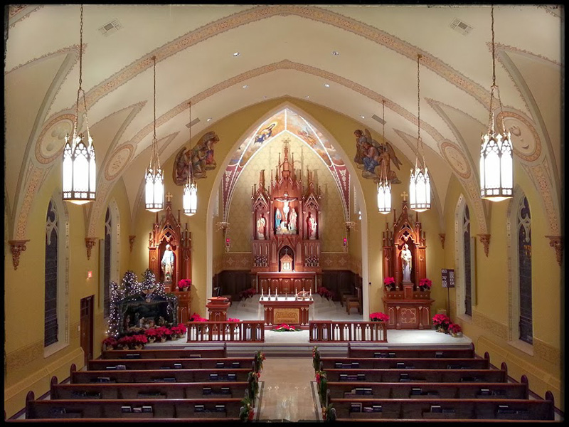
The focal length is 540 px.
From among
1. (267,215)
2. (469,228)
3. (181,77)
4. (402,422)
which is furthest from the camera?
(267,215)

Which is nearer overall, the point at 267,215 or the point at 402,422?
the point at 402,422

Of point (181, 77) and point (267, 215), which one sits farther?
point (267, 215)

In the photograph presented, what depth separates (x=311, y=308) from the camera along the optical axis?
74.0 feet

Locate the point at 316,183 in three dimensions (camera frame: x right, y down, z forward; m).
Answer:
(1.60, -1.53, 27.22)

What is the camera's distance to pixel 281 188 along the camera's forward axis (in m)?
26.1

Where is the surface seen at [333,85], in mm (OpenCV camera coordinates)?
(1577, -4094, 17125)

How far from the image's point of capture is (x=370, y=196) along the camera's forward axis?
2070cm

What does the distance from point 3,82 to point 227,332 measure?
15696mm

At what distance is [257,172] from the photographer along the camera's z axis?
1073 inches

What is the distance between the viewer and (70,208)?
1502 cm

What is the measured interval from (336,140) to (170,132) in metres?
6.32

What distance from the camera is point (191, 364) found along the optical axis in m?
13.0

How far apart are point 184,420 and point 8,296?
5.40 m

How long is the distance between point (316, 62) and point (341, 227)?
42.5 ft

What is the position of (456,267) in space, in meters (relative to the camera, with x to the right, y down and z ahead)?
(6.20, 1.96, 19.30)

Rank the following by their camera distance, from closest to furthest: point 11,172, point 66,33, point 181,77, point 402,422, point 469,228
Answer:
point 402,422, point 66,33, point 11,172, point 181,77, point 469,228

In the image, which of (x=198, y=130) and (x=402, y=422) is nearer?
(x=402, y=422)

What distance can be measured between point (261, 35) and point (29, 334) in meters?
9.05

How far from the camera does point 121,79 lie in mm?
12234

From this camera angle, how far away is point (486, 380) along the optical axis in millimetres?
11656

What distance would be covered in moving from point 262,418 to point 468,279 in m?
10.6

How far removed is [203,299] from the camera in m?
20.4
